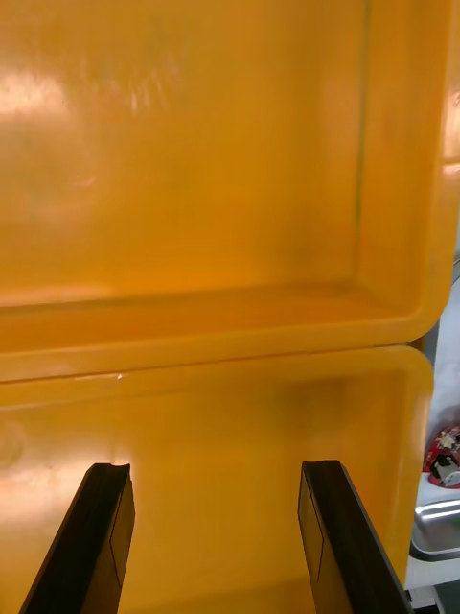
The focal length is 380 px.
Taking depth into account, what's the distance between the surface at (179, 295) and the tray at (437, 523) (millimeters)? 299 mm.
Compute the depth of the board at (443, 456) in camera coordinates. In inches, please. 11.9 in.
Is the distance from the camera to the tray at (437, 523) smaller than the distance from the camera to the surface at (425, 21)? No.
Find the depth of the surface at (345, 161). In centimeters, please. 24.0 cm.
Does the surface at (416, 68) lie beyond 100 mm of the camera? Yes.
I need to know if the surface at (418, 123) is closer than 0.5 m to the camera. Yes.
